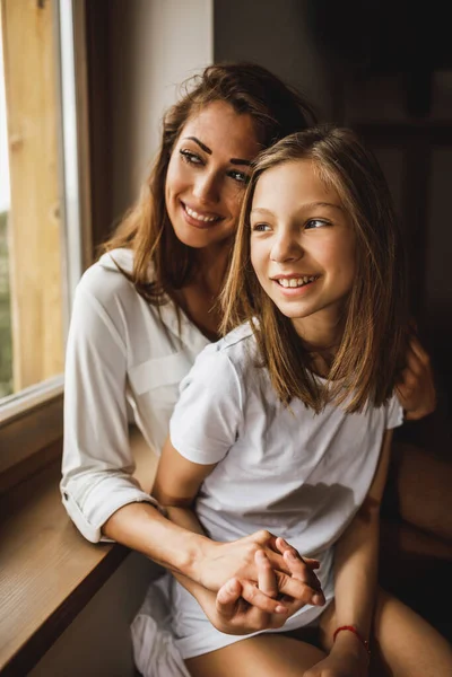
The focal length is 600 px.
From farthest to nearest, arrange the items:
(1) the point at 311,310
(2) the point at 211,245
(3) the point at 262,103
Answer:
(2) the point at 211,245, (3) the point at 262,103, (1) the point at 311,310

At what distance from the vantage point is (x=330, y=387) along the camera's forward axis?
101 cm

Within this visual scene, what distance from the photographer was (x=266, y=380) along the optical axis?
0.98 m

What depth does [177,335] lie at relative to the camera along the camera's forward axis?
1.17 metres

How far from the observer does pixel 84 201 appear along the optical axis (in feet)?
4.74

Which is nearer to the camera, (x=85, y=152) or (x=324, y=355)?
(x=324, y=355)

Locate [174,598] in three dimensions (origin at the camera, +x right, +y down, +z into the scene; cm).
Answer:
(-10, 49, 113)

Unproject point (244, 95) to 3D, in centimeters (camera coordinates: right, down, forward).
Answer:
(3, -43, 105)

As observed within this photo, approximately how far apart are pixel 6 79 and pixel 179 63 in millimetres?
402

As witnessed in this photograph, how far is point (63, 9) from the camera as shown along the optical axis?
4.36ft

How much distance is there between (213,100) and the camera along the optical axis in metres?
1.06

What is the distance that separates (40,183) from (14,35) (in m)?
0.32

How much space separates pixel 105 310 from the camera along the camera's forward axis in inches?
42.7

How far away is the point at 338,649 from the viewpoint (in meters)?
0.93

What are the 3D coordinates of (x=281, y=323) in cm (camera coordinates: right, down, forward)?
(9, -3, 99)

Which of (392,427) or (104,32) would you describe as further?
(104,32)

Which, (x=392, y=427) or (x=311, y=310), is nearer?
(x=311, y=310)

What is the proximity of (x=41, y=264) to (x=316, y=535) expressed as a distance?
3.16 feet

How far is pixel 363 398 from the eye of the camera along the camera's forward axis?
1.00 meters

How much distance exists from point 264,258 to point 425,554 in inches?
28.1

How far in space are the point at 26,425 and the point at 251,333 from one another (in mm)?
511

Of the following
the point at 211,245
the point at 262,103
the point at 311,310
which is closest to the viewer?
the point at 311,310

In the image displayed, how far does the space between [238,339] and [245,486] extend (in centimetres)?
26
